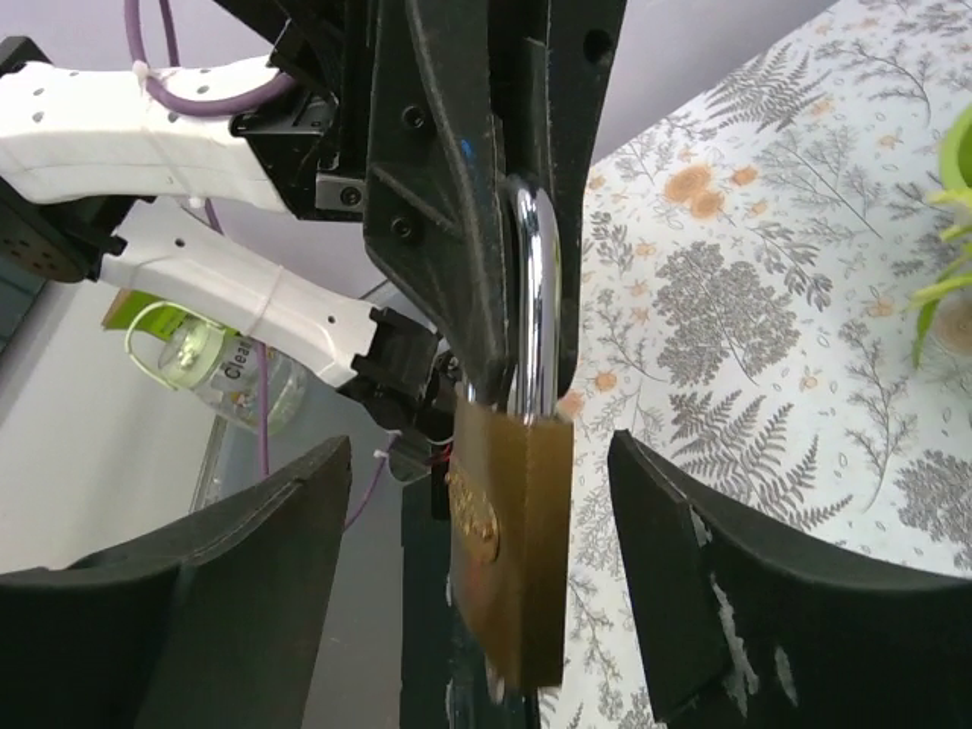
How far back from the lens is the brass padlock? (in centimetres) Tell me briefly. It's 10.8 cm away.
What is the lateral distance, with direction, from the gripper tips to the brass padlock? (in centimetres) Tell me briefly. It comes to 0.6 cm right.
